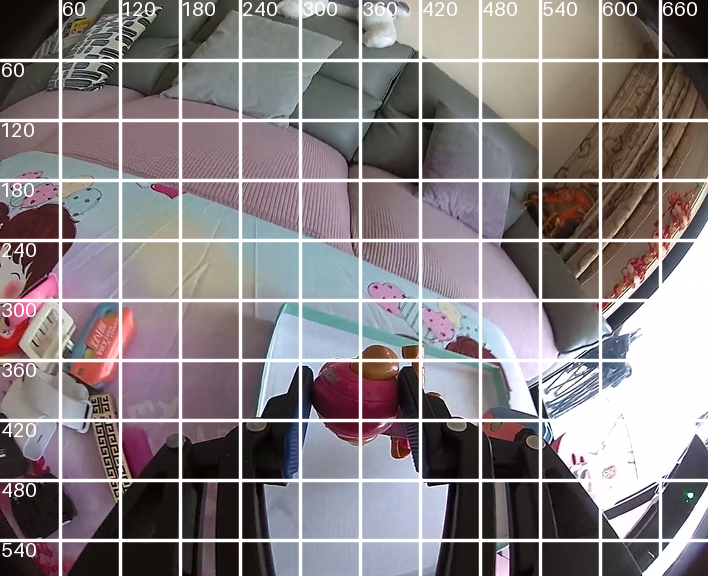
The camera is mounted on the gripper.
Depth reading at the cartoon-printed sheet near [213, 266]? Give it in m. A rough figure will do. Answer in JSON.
{"estimate_m": 0.24}
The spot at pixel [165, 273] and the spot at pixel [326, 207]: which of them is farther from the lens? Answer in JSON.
{"estimate": "spot at pixel [326, 207]"}
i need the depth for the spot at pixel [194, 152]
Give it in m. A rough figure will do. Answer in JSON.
{"estimate_m": 0.35}
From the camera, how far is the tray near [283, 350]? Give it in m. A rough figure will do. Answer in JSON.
{"estimate_m": 0.23}
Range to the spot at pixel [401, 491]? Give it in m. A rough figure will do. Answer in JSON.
{"estimate_m": 0.19}
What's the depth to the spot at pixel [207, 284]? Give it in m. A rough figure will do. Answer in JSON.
{"estimate_m": 0.23}
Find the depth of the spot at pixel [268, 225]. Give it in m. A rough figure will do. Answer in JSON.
{"estimate_m": 0.33}
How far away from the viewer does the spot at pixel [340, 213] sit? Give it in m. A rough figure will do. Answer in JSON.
{"estimate_m": 0.49}
